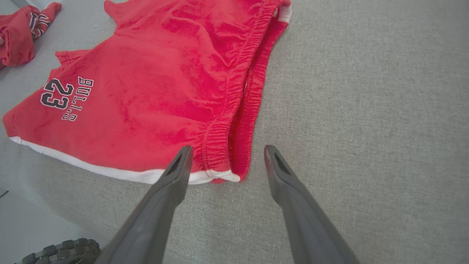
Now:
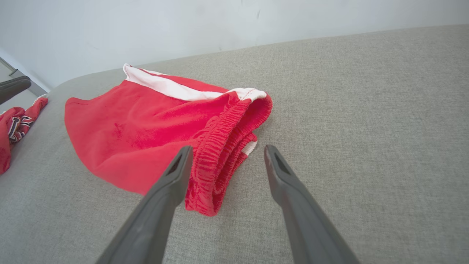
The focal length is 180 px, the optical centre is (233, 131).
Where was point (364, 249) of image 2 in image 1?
[381, 85]
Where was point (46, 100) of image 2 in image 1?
[60, 5]
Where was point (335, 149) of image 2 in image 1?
[362, 29]
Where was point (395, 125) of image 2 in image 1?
[410, 18]
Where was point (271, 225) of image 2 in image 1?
[310, 73]
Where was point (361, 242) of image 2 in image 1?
[380, 81]
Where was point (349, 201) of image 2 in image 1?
[372, 59]
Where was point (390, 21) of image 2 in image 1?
out of view
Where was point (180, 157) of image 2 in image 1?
on the gripper
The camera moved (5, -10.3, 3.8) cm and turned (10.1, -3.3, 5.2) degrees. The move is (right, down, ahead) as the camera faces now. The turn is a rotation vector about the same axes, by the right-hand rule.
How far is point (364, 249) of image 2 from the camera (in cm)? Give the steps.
Match in image 1: (381, 85)
Lens distortion: too large to triangulate
Depth ≈ 11.4 cm
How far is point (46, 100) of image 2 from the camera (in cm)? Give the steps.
Match in image 1: (60, 5)
Lens distortion: too large to triangulate
Depth ≈ 40.4 cm
